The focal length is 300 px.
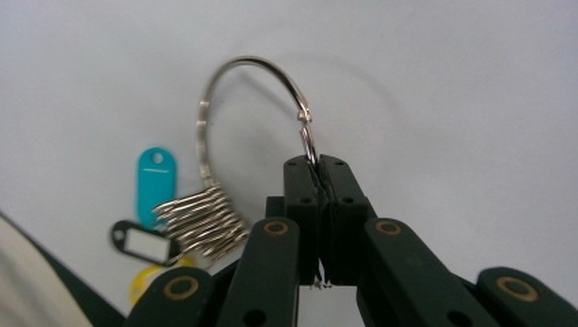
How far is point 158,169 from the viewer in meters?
0.172

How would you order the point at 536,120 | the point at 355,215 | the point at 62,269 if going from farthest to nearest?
the point at 62,269 > the point at 536,120 > the point at 355,215

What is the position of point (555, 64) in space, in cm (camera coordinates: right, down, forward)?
(12.6, -4.7, 13.9)

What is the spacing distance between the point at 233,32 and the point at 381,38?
76 mm

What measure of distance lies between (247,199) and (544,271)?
0.167 m

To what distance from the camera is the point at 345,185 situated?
3.52 inches

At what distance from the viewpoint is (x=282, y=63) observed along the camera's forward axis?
156 mm

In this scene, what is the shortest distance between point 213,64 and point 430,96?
0.377 feet

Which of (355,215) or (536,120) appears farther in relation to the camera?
(536,120)

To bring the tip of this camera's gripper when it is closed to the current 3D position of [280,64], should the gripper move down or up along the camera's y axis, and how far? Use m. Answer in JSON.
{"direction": "up", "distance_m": 0.058}

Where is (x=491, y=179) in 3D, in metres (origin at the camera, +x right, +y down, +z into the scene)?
(0.106, 0.008, 0.153)

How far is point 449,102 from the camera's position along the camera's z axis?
0.149 m

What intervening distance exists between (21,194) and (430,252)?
24.3 centimetres

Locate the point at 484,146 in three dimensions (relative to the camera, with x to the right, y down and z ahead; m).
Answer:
(0.100, -0.009, 0.150)

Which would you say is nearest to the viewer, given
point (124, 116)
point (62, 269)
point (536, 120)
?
point (536, 120)

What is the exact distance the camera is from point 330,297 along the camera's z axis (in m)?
0.178

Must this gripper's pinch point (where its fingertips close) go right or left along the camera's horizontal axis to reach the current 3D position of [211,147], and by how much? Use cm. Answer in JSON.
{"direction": "left", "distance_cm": 5.3}

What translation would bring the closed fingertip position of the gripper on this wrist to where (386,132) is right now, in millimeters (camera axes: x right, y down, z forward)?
(43, -23, 43)

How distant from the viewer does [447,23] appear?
14.2 cm

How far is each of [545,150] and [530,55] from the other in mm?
48

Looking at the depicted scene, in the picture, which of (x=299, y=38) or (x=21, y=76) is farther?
(x=21, y=76)

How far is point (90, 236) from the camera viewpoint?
0.630 feet

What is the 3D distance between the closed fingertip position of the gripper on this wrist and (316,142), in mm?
53

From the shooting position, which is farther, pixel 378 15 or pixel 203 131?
pixel 203 131

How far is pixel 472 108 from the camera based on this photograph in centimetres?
14.8

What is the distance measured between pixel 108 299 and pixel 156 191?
0.091 meters

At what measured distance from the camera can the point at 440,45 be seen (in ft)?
0.474
